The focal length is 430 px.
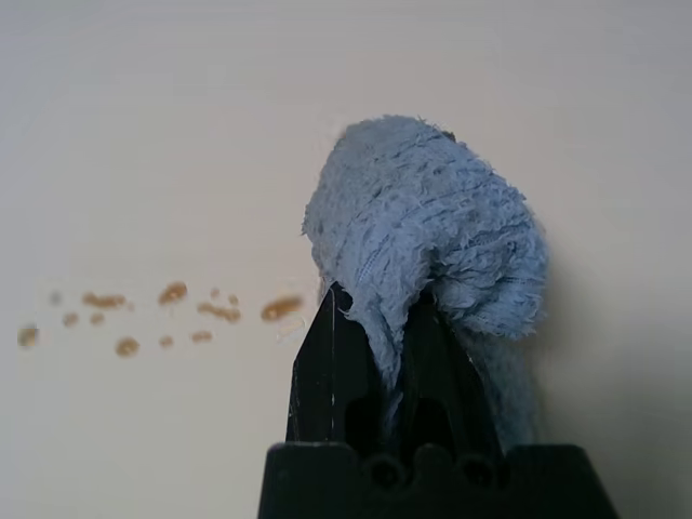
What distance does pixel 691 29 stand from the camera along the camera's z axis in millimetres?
199

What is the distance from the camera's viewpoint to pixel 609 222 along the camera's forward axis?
0.521ft

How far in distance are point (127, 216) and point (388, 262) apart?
0.646ft

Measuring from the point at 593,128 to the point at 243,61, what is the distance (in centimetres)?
22.5

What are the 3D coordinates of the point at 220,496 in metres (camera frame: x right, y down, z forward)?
(-0.041, 0.082, 0.144)

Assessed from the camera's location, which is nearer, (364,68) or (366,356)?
(366,356)

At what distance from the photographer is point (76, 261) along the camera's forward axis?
9.08 inches

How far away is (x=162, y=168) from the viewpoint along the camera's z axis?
0.254 metres

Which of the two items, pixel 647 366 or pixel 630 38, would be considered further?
pixel 630 38

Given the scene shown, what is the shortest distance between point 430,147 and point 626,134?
0.127 metres

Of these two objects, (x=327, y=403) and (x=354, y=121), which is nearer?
(x=327, y=403)

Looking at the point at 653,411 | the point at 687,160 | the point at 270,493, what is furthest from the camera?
the point at 687,160

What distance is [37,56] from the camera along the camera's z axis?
40.1 centimetres

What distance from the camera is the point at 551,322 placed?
146 millimetres

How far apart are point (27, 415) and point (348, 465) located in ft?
0.621

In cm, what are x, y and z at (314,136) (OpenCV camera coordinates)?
(-1.4, -6.7, 23.2)

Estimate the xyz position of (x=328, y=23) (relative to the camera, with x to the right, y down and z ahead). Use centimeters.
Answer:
(-0.8, -16.3, 29.2)

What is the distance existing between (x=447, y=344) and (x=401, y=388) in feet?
0.044

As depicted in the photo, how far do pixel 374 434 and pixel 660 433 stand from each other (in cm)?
9.4

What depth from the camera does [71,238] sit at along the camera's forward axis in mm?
242

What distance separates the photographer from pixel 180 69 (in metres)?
0.314

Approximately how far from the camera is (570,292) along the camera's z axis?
0.149 meters

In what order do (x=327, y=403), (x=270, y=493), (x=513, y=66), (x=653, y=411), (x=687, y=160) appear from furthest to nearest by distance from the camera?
(x=513, y=66) → (x=687, y=160) → (x=653, y=411) → (x=327, y=403) → (x=270, y=493)
